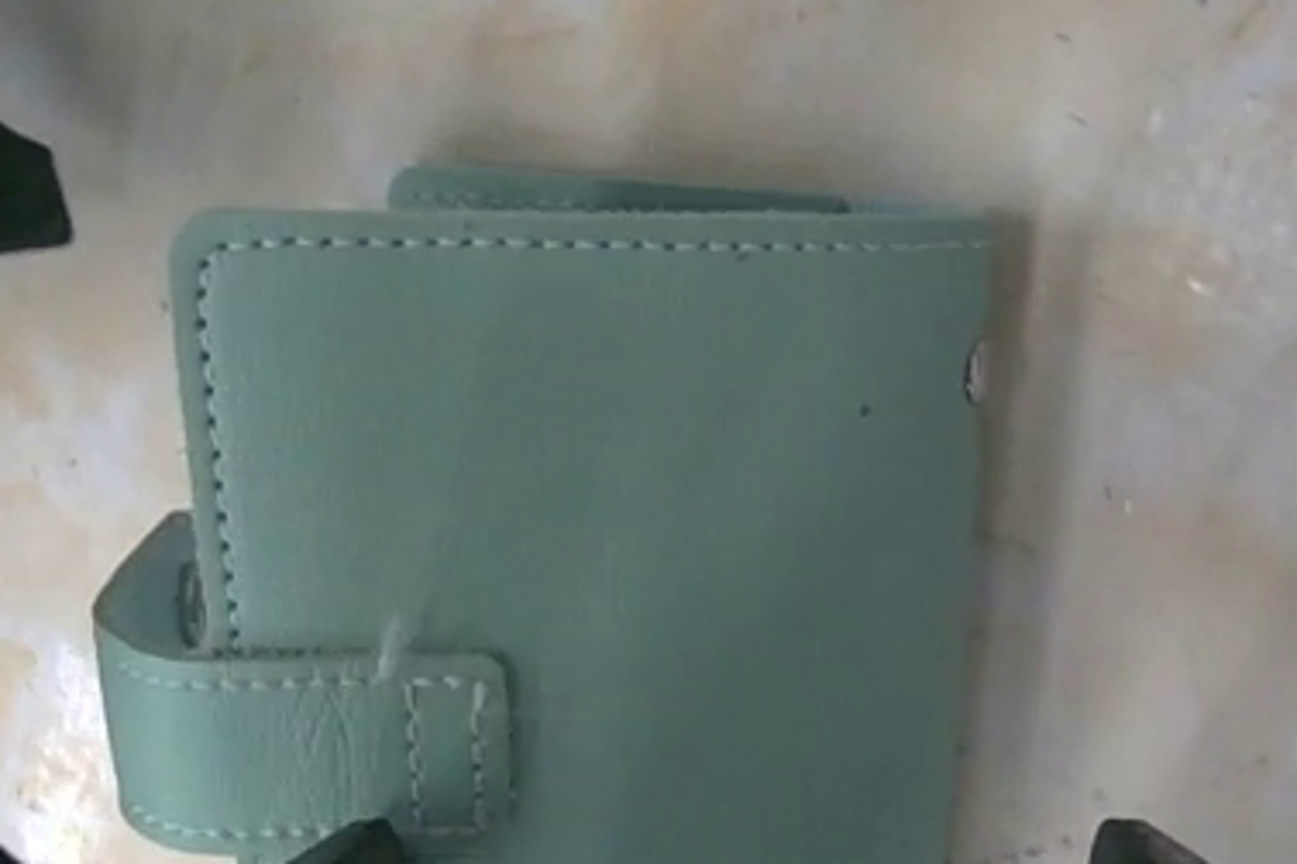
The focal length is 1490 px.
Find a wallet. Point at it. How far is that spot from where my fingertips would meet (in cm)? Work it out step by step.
Where the fingertips would meet: at (749, 853), depth: about 14.9 cm
Wallet: at (538, 610), depth: about 14.6 cm
Ahead = object depth - fingertip depth = 14.6 - 14.9 = -0.3 cm
Right of the fingertips: about -2.1 cm
Down from the fingertips: about -2.4 cm
Total distance = sqrt(ahead^2 + right^2 + down^2) = sqrt((-0.3)^2 + (-2.1)^2 + (-2.4)^2) = 3.2 cm
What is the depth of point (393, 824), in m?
0.15
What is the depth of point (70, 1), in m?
0.20
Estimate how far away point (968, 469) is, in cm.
15.1
